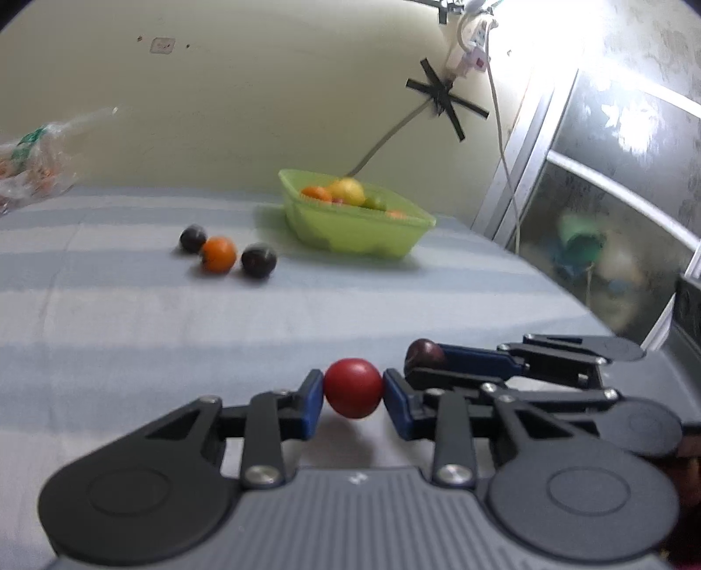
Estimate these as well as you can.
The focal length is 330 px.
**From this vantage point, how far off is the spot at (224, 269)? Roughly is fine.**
about 25 centimetres

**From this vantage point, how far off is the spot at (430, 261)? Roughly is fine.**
about 41 centimetres

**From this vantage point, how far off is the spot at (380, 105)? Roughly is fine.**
about 50 centimetres

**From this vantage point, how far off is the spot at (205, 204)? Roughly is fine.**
about 37 centimetres

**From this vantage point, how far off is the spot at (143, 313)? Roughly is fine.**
about 18 centimetres

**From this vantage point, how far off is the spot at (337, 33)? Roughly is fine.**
about 39 centimetres

